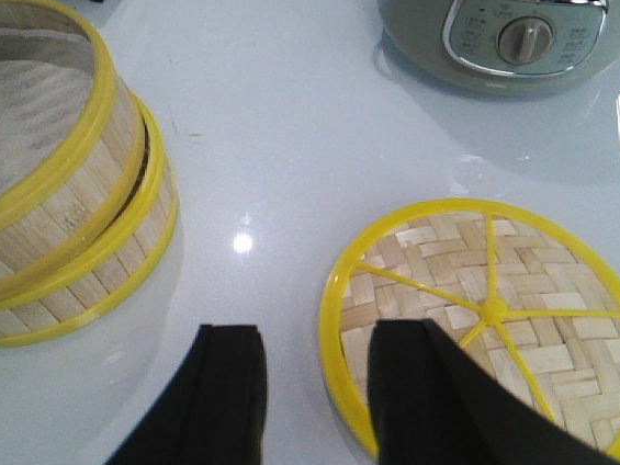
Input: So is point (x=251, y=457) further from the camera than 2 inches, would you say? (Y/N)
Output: Y
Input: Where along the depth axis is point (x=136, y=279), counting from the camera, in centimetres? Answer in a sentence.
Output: The distance from the camera to point (x=136, y=279) is 39.2 centimetres.
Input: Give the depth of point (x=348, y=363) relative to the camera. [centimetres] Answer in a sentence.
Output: Looking through the camera, point (x=348, y=363) is about 35.3 centimetres away.
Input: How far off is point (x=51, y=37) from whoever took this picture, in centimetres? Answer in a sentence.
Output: From the lens, point (x=51, y=37) is about 38.5 centimetres away.
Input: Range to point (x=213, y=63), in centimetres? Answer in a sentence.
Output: The distance from the camera to point (x=213, y=63) is 53.7 centimetres.
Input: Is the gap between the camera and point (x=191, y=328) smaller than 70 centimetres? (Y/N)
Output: Y
